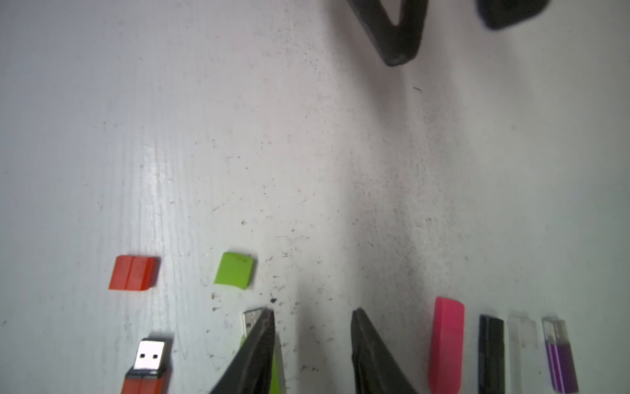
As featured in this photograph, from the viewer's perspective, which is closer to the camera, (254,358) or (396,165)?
(254,358)

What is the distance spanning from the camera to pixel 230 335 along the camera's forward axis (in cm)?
12.8

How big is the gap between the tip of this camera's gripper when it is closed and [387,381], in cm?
4.0

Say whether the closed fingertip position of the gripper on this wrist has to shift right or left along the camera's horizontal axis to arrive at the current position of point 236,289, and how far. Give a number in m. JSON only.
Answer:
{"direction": "left", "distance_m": 0.047}

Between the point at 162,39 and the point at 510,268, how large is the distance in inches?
12.17

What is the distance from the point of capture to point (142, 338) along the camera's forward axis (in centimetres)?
11.9

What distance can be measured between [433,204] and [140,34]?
0.788ft

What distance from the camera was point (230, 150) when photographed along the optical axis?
0.15 meters

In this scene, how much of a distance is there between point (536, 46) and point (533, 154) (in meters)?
0.13

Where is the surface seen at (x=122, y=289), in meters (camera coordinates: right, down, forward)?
(-0.099, 0.046, 0.115)

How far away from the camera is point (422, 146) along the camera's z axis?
0.603 feet

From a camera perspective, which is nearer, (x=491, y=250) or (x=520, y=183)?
(x=491, y=250)

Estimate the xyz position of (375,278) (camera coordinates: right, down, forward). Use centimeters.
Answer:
(4.4, 5.4, 15.4)

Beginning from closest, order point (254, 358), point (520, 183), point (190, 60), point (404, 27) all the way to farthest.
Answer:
point (254, 358) < point (404, 27) < point (190, 60) < point (520, 183)

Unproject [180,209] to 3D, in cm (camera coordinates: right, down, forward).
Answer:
(-8.1, 0.8, 13.5)

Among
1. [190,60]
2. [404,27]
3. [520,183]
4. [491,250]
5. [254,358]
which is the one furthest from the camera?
[520,183]

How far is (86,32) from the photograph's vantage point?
0.14 meters

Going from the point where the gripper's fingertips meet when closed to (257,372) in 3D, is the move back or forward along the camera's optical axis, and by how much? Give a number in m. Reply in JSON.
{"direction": "back", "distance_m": 0.026}

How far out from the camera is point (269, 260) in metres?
0.14

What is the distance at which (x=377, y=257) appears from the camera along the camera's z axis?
0.16 m

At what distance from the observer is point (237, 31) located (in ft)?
0.54

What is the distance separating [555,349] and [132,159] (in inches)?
12.84

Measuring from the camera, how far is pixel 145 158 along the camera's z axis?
0.14 meters

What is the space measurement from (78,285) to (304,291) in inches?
4.84

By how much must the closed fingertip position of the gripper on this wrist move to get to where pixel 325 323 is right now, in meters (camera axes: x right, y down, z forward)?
(0.007, 0.026, 0.046)

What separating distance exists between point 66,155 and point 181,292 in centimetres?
9.9

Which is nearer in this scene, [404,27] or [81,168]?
[404,27]
